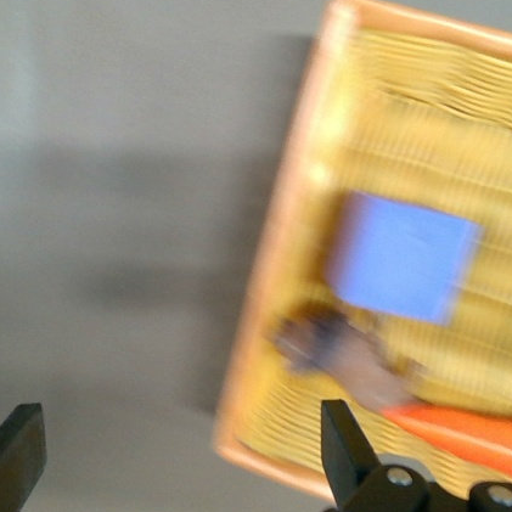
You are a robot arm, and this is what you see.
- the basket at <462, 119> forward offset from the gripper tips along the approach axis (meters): 0.15
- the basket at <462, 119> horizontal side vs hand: right
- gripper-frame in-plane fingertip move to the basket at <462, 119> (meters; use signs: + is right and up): (0.17, 0.12)
